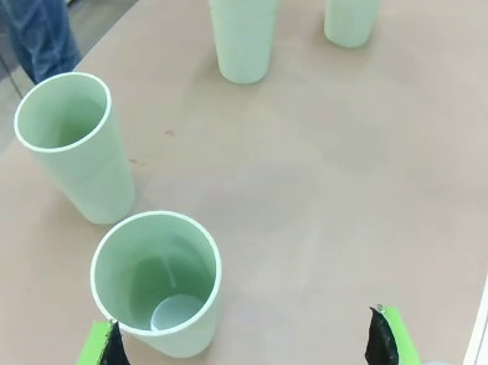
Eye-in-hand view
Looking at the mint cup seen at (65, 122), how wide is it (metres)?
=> 0.075
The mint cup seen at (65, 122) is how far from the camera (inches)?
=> 16.7
